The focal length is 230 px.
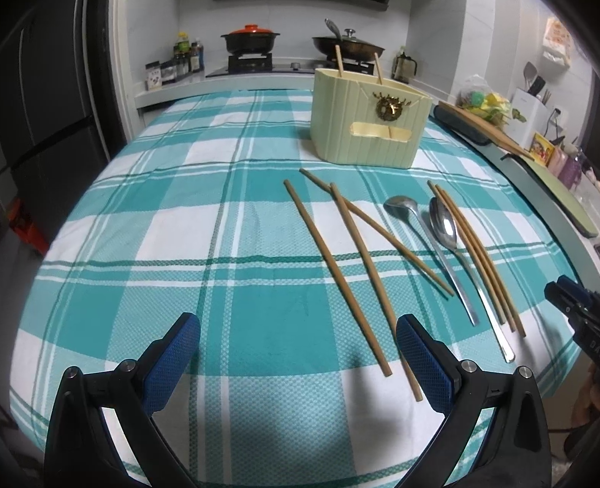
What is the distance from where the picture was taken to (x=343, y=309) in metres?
0.17

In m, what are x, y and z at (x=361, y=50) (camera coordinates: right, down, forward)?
(0.248, -0.772, 0.678)

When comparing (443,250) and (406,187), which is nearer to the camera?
(443,250)

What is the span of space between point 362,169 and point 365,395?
281 mm

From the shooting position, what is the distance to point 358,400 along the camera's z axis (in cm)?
12.0

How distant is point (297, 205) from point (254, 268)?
3.52 inches

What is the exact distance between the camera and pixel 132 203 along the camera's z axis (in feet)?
0.77

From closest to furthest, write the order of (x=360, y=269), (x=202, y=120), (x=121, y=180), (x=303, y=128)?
(x=360, y=269), (x=121, y=180), (x=303, y=128), (x=202, y=120)

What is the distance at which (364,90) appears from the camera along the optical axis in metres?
0.23

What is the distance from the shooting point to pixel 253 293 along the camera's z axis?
0.17 metres

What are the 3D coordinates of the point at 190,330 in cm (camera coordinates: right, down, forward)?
(-5.2, 4.1, 9.8)

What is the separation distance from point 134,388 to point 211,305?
0.11 metres

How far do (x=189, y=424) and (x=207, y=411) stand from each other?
1.6cm

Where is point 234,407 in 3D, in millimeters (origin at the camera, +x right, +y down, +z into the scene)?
(-39, 99, 113)

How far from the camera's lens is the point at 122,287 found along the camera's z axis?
0.527 ft

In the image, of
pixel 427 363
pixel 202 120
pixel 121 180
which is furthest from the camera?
pixel 202 120

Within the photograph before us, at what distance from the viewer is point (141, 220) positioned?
217 mm

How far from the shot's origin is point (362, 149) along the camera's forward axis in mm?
299

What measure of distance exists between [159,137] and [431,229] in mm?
495

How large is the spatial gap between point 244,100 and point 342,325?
24.33 inches

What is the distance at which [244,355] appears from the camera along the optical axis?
0.14 m

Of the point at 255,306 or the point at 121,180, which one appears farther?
the point at 121,180

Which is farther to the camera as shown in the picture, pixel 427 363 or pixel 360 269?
pixel 360 269
